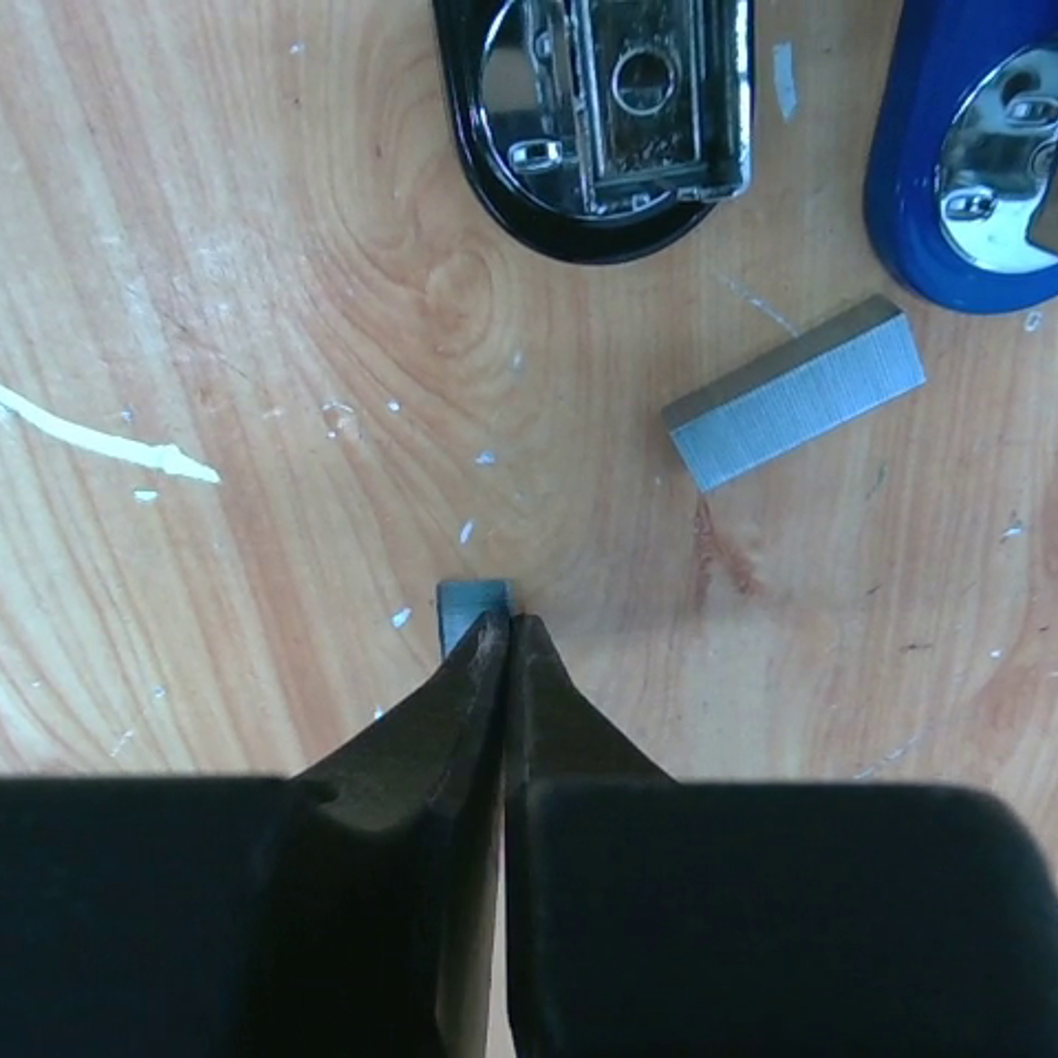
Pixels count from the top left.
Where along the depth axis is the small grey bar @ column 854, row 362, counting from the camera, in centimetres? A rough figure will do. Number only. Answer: 12
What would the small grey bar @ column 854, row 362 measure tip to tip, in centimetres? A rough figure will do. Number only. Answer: 4
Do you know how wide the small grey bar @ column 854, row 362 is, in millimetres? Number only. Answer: 14
